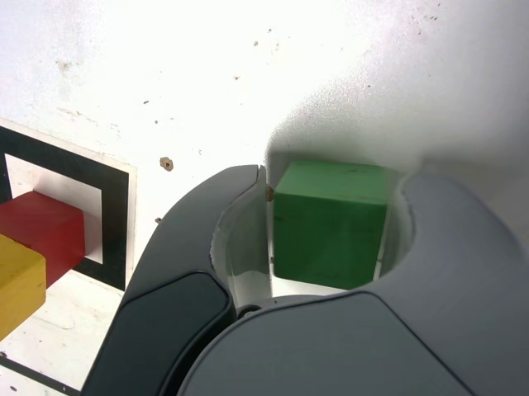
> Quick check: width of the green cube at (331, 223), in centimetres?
I'd say 3.8 centimetres.
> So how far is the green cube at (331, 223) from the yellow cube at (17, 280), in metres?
0.155 metres or so.
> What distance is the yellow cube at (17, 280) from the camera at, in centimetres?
About 15.8 centimetres.
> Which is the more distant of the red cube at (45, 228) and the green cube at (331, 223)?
The red cube is further.
